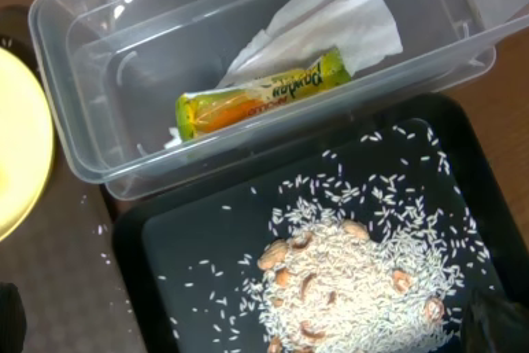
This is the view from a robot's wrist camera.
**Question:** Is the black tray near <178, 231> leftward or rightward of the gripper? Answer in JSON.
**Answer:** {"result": "left"}

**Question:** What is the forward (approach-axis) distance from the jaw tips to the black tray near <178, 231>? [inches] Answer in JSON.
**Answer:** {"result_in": 9.0}

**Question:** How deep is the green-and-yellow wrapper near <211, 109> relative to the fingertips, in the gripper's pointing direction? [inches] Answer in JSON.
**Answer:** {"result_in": 9.6}

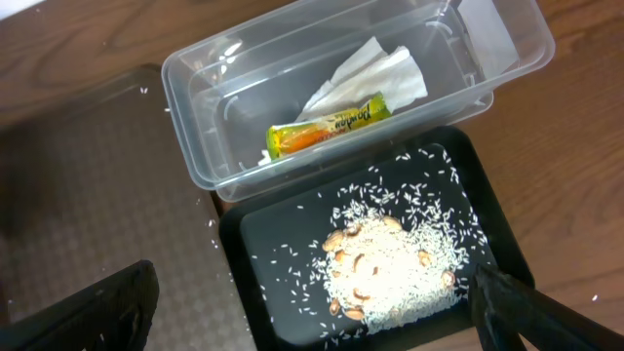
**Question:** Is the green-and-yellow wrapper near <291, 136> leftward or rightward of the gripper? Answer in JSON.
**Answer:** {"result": "left"}

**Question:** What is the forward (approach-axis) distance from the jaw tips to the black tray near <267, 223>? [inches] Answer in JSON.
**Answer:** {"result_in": 9.0}

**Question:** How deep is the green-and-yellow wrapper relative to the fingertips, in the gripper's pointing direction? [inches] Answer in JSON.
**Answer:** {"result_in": 9.6}

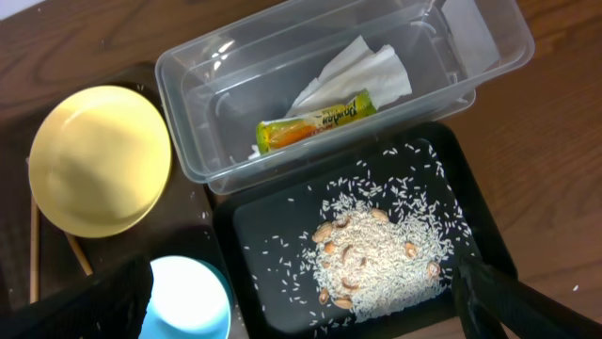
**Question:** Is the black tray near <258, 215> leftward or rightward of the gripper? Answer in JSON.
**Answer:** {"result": "left"}

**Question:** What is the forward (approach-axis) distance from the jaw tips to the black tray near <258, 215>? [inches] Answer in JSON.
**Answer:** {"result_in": 9.0}

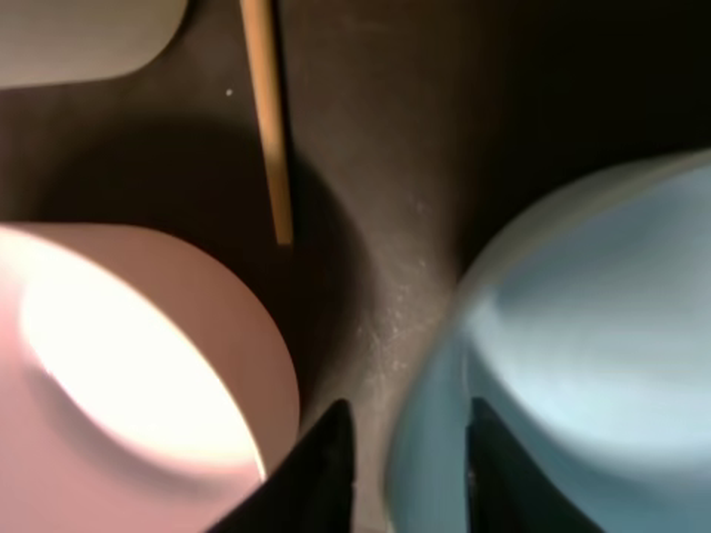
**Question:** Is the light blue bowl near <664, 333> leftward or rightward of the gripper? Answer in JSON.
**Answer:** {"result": "right"}

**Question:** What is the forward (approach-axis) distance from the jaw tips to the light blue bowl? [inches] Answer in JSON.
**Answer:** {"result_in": 1.0}

